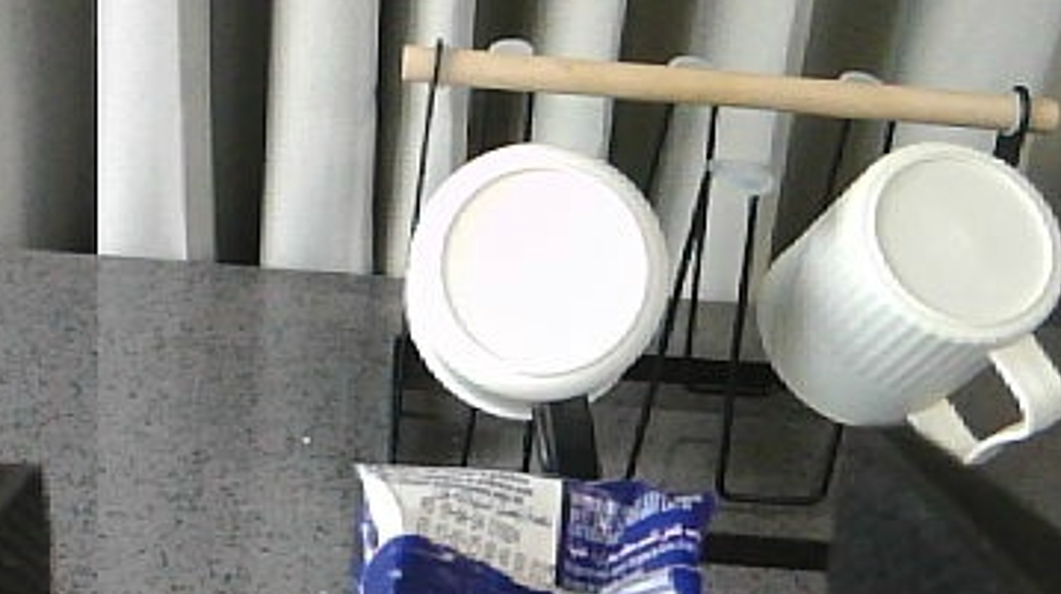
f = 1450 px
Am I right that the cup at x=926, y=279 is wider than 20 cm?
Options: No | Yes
No
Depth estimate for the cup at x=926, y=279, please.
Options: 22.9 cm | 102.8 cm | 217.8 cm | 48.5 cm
48.5 cm
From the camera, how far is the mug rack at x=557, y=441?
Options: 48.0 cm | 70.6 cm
48.0 cm
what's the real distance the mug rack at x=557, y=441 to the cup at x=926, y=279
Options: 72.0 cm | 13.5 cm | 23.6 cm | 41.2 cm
13.5 cm
